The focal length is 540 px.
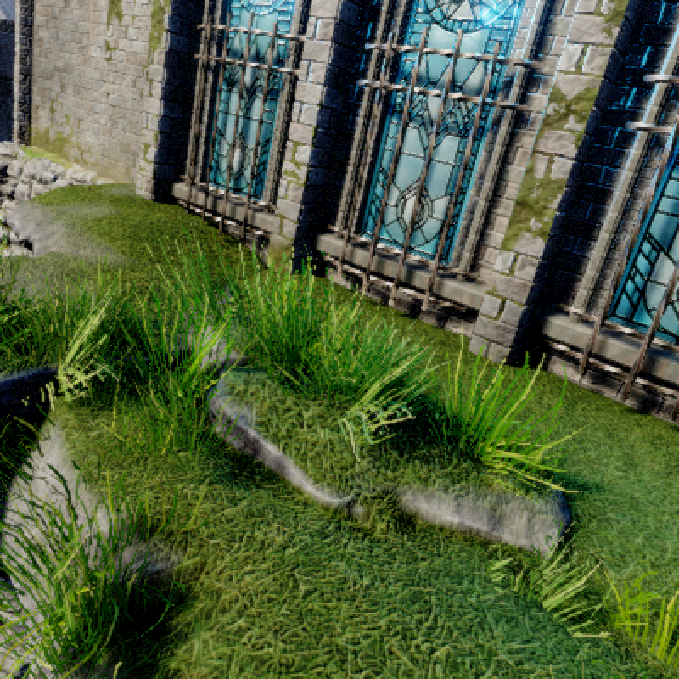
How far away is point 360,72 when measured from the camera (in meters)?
6.48

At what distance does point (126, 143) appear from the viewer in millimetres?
9188

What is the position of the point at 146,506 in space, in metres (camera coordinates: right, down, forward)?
(-1.04, 0.88, 2.91)

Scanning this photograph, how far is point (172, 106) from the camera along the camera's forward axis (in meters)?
8.08

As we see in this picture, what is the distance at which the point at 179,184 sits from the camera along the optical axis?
8.47 m

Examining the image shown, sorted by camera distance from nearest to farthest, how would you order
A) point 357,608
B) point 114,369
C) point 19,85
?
point 357,608 → point 114,369 → point 19,85

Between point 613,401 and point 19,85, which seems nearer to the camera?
point 613,401

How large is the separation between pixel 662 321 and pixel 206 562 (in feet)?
15.7

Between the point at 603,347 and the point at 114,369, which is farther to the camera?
the point at 603,347

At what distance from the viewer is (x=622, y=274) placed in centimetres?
526

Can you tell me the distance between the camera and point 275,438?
3.61 m

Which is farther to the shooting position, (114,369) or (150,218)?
(150,218)

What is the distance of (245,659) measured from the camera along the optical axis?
2.50 m

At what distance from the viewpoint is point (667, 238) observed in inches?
208

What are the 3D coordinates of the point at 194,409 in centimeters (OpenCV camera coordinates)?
(-99, 46, 365)

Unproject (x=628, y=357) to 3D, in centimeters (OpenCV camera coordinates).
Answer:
(276, 14, 547)

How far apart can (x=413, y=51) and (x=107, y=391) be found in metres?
4.77

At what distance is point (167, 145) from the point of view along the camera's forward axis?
8297 millimetres

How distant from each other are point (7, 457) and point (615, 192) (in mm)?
5671

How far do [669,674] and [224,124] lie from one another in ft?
25.5

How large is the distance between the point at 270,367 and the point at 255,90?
533cm

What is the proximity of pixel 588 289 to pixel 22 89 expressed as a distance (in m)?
11.3

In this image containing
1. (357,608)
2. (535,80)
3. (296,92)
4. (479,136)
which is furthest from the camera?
(296,92)
